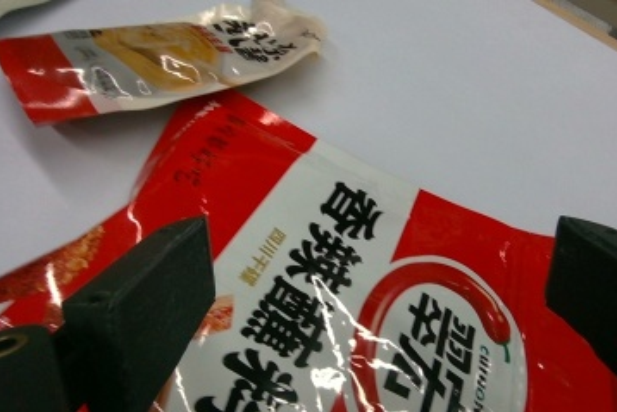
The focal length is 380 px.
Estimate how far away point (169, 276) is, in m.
0.07
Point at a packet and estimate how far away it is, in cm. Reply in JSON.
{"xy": [100, 71], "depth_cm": 15.5}
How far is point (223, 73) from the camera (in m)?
0.18
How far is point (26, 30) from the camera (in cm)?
19.8
